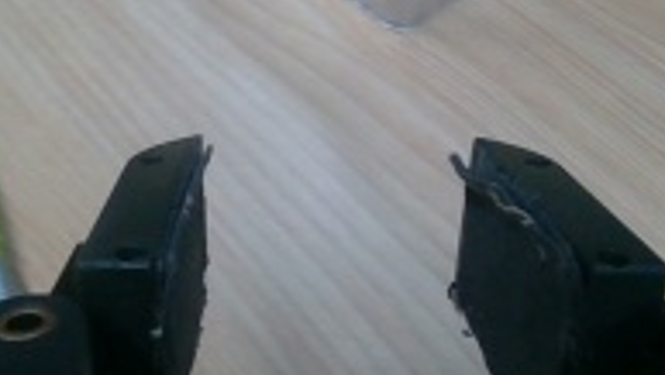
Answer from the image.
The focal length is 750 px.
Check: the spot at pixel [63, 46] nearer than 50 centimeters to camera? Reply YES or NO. YES
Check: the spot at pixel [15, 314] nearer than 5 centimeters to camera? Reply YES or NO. NO
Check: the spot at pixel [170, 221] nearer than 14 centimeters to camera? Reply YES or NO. YES
